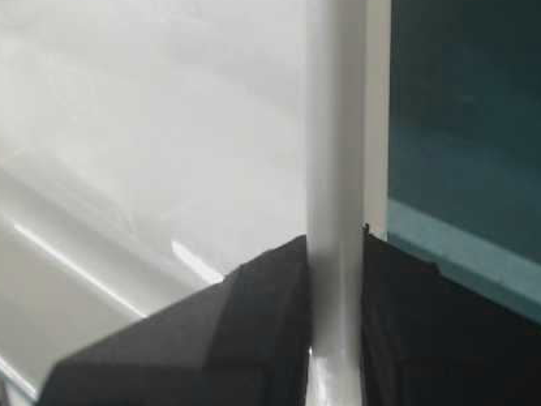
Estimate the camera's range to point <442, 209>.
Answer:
25.0 cm
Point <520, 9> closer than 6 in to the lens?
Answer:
No
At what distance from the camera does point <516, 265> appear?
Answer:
23.5 cm
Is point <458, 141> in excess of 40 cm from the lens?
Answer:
No
